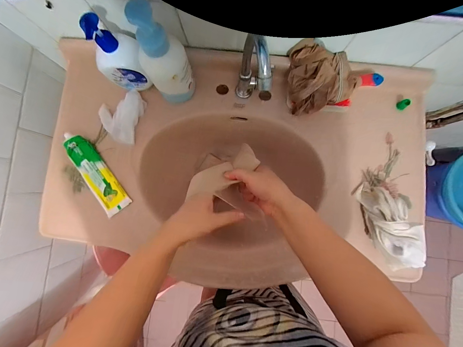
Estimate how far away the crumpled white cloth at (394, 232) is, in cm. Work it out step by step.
Edges: (365, 182), (416, 268)
Actual span ≈ 18.5 cm
Apparent span = √((416 - 365)² + (268 - 182)²) = 100 px
Focal length ≈ 210 px
Distance = focal length × actual span / apparent span = 210 × 18.5 / 100 = 38.9 cm
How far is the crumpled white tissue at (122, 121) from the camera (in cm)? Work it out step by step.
Edges: (130, 90), (130, 145)
Actual span ≈ 11.9 cm
Apparent span = 145 - 90 = 55 px
Distance = focal length × actual span / apparent span = 210 × 11.9 / 55 = 45.4 cm
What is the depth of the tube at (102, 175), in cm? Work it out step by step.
Edges: (66, 133), (120, 210)
Actual span ≈ 20.2 cm
Apparent span = √((120 - 66)² + (210 - 133)²) = 94 px
Distance = focal length × actual span / apparent span = 210 × 20.2 / 94 = 45.1 cm
